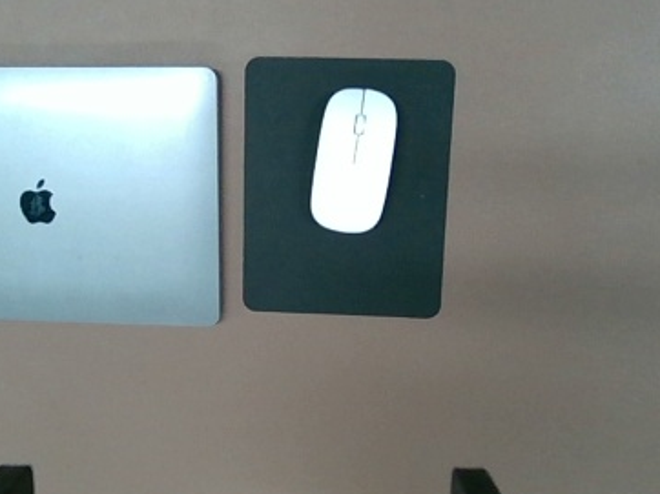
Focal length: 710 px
Input: To pick up the mouse, how wide is it across?
A) 40 millimetres
B) 83 millimetres
C) 119 millimetres
D) 58 millimetres
Output: D
Input: Can u tell how long the mouse is
A) 27 millimetres
B) 113 millimetres
C) 233 millimetres
D) 55 millimetres
Output: B
Input: What distance separates the mouse located at <360, 121> from the silver laptop located at <35, 194>?
A) 272 millimetres
B) 403 millimetres
Output: A
